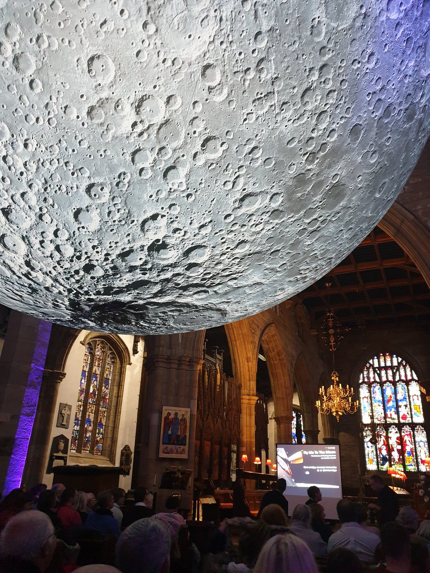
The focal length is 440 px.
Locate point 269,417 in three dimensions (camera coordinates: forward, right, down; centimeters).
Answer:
(2003, 252, 604)

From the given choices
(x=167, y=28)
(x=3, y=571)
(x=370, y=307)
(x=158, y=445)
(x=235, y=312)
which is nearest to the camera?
(x=167, y=28)

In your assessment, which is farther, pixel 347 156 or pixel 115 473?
pixel 115 473

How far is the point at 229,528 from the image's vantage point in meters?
3.06

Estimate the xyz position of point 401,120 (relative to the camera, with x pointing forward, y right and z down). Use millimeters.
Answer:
(562, 241, -215)

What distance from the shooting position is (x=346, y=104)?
50 centimetres

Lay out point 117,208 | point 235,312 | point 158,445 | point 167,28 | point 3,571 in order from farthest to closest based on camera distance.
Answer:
point 158,445 → point 3,571 → point 235,312 → point 117,208 → point 167,28

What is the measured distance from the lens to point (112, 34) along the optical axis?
424mm

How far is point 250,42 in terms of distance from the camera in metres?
0.44

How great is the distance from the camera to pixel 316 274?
0.76 meters

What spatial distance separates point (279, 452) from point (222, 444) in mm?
5124

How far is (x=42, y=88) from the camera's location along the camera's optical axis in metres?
0.45

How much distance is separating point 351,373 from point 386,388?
5.15ft

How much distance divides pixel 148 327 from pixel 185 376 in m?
7.61

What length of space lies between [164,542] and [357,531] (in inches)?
78.1

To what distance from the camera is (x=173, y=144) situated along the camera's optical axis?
1.56 ft

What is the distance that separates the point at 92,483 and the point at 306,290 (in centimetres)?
1013

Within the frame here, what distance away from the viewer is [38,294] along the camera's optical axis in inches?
27.4

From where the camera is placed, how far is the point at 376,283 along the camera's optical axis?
15531 millimetres

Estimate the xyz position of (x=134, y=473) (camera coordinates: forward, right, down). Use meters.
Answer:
(11.66, -2.16, 5.01)

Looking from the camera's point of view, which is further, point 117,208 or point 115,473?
point 115,473

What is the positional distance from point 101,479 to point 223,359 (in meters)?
9.93

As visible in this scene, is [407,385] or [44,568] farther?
[407,385]
